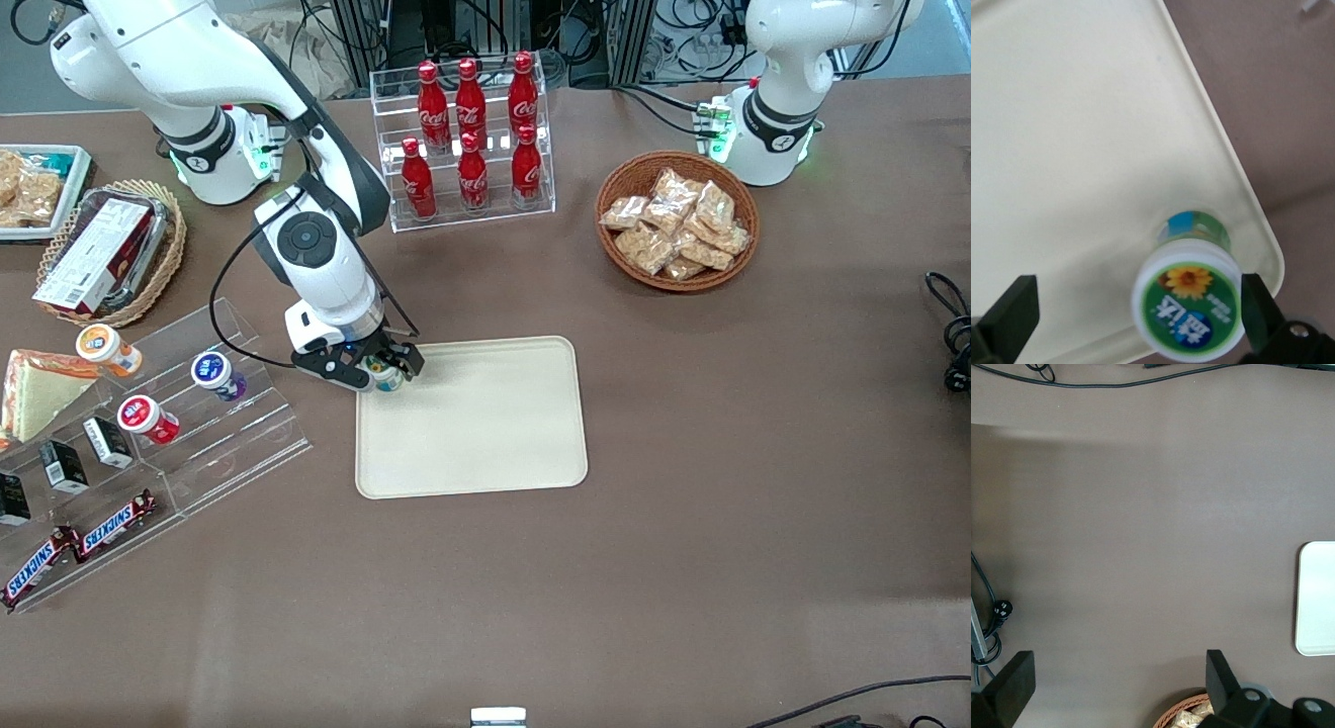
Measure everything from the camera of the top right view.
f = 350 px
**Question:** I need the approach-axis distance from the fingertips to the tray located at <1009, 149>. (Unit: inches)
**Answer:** roughly 3.7in

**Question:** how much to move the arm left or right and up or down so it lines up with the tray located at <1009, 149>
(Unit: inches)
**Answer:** 3.9in left, 1.9in up

